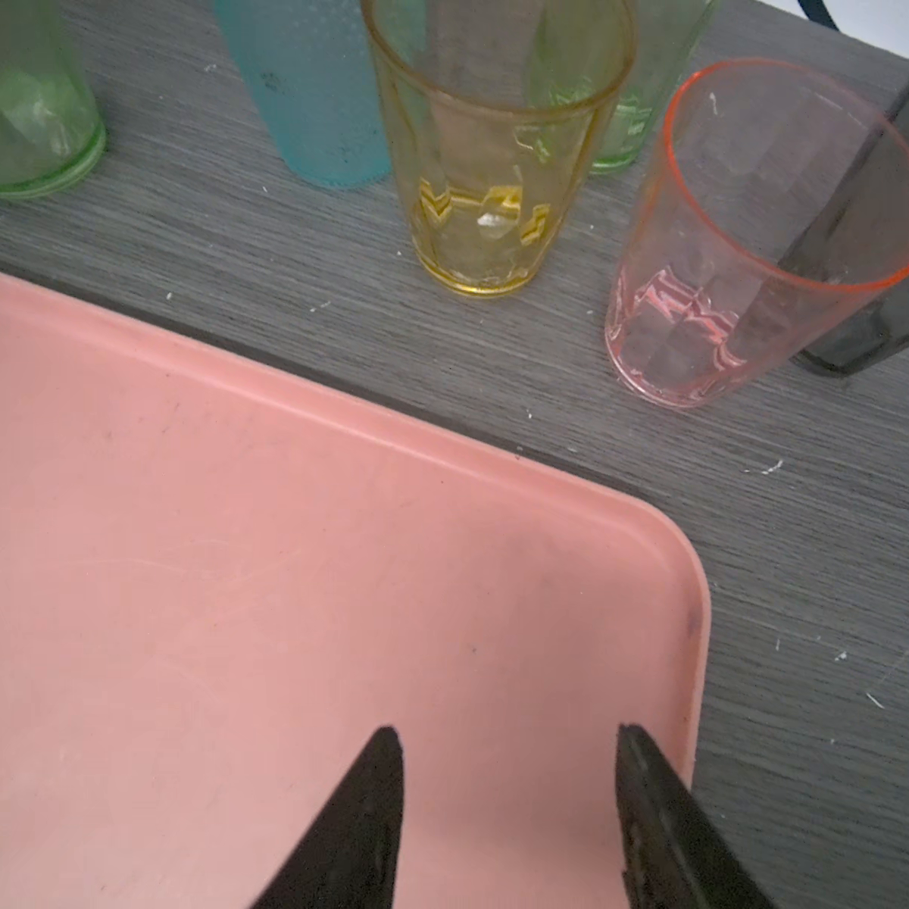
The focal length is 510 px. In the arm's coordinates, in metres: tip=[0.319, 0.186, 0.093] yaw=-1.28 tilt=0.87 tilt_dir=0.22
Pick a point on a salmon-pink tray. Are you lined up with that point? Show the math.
Salmon-pink tray: pixel (162, 566)
Where the gripper would land if lowered vertically: (488, 722)
Gap right in the picture ≈ -0.109 m
Gap up in the picture ≈ 0.045 m
Picture right, in the arm's axes = (cos(yaw), sin(yaw)) = (cos(-1.28), sin(-1.28)) = (0.287, -0.958)
Picture up, in the arm's axes = (-sin(yaw), cos(yaw)) = (0.958, 0.287)
Move = gap right × picture right + gap up × picture up = -0.109 × (0.287, -0.958) + 0.045 × (0.958, 0.287) = (0.012, 0.117) m
Goal = tip + move = (0.319, 0.186) + (0.012, 0.117) = (0.331, 0.303) m
Length of the move = √(0.012² + 0.117²) = 0.118 m
Lined up (within 0.02 m)? 0.118 ≥ 0.02, so no
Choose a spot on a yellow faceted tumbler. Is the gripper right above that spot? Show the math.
Yellow faceted tumbler: pixel (506, 108)
Where the gripper would land if lowered vertically: (488, 722)
Gap right in the picture ≈ -0.002 m
Gap up in the picture ≈ 0.148 m
Picture right, in the arm's axes = (cos(yaw), sin(yaw)) = (cos(-1.28), sin(-1.28)) = (0.287, -0.958)
Picture up, in the arm's axes = (-sin(yaw), cos(yaw)) = (0.958, 0.287)
Move = gap right × picture right + gap up × picture up = -0.002 × (0.287, -0.958) + 0.148 × (0.958, 0.287) = (0.141, 0.044) m
Goal = tip + move = (0.319, 0.186) + (0.141, 0.044) = (0.460, 0.230) m
Length of the move = √(0.141² + 0.044²) = 0.148 m
Lined up (within 0.02 m)? 0.148 ≥ 0.02, so no
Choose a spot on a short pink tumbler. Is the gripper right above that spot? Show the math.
Short pink tumbler: pixel (829, 191)
Where the gripper would land if lowered vertically: (488, 722)
Gap right in the picture ≈ 0.115 m
Gap up in the picture ≈ 0.162 m
Picture right, in the arm's axes = (cos(yaw), sin(yaw)) = (cos(-1.28), sin(-1.28)) = (0.287, -0.958)
Picture up, in the arm's axes = (-sin(yaw), cos(yaw)) = (0.958, 0.287)
Move = gap right × picture right + gap up × picture up = 0.115 × (0.287, -0.958) + 0.162 × (0.958, 0.287) = (0.188, -0.064) m
Goal = tip + move = (0.319, 0.186) + (0.188, -0.064) = (0.507, 0.122) m
Length of the move = √(0.188² + (-0.064)²) = 0.199 m
Lined up (within 0.02 m)? 0.199 ≥ 0.02, so no
